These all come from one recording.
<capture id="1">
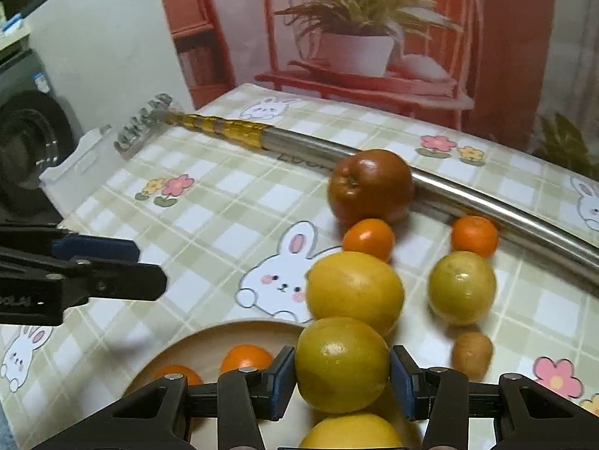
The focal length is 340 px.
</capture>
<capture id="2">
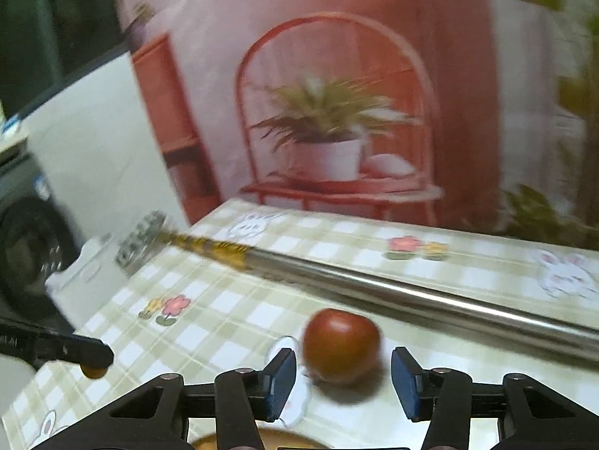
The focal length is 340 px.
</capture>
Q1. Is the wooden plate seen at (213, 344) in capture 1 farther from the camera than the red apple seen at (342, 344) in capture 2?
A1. nope

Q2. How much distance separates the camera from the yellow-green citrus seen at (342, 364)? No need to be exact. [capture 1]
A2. 5 inches

